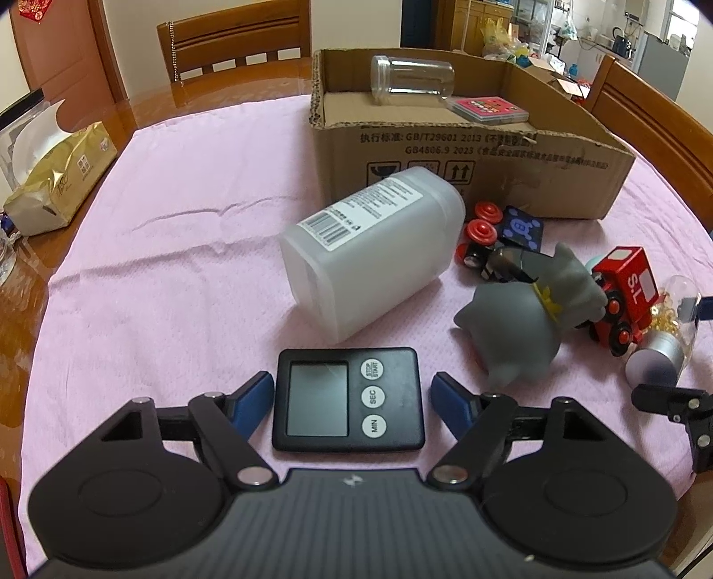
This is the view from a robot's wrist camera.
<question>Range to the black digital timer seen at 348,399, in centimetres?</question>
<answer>Roughly 14.8cm</answer>
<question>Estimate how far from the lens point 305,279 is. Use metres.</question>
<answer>Roughly 0.140m</answer>
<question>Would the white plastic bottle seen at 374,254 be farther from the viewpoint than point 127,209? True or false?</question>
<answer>False</answer>
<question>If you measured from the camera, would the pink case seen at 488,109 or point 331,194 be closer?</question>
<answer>Point 331,194</answer>
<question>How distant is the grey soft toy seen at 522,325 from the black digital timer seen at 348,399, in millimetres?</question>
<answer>Roughly 87mm</answer>
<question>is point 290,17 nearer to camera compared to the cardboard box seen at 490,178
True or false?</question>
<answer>False</answer>
